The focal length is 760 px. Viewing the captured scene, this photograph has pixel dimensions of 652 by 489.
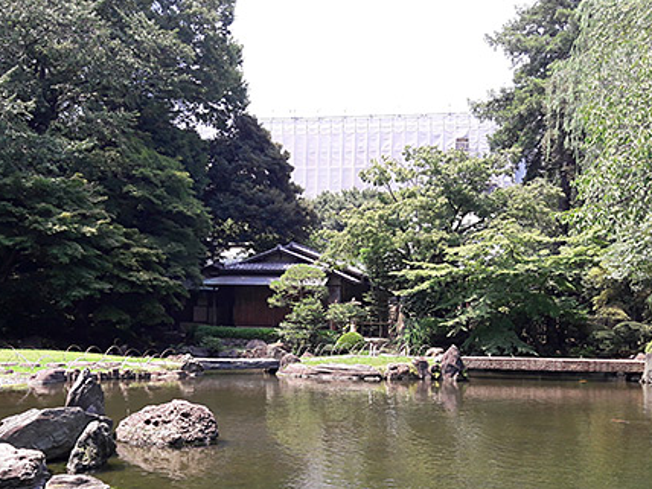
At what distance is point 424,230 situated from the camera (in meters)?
27.4

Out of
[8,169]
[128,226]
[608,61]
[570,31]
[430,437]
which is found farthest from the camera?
[570,31]

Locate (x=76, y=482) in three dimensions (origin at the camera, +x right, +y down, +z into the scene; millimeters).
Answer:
(-2415, 2304, 7101)

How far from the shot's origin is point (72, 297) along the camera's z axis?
23808mm

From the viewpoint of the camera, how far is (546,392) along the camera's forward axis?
60.8 ft

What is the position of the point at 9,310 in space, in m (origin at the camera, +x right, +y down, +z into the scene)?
(-10.96, 2.25, 25.59)

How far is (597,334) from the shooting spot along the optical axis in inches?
973

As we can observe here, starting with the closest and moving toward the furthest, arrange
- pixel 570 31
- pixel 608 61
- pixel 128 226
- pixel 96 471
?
1. pixel 96 471
2. pixel 608 61
3. pixel 128 226
4. pixel 570 31

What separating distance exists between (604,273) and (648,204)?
14.6m

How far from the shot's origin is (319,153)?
60.3m

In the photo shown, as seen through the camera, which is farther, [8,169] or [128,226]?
[128,226]

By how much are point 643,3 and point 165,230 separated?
1843cm

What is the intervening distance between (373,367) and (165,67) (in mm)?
16255

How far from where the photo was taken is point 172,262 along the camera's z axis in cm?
2789

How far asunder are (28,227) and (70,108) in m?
6.26

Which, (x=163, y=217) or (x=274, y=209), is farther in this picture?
(x=274, y=209)

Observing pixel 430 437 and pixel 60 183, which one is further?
pixel 60 183

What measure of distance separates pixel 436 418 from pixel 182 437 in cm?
514

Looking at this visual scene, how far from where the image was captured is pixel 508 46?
125 ft

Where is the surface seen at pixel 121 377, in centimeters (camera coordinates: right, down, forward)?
(-533, 344, 1929)

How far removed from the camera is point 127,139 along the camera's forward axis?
90.2 ft

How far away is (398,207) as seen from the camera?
89.0ft

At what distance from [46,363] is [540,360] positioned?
1421 cm
